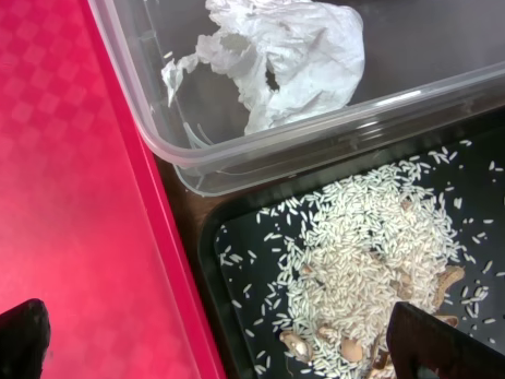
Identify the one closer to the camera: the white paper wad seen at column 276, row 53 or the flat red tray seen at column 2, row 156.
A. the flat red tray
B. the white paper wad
B
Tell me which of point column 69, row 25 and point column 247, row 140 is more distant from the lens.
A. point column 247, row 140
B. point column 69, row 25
B
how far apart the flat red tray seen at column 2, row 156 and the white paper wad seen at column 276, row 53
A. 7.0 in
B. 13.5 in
A
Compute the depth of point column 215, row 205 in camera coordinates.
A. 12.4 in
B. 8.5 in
B
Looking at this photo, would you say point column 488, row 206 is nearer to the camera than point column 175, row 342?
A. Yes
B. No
B
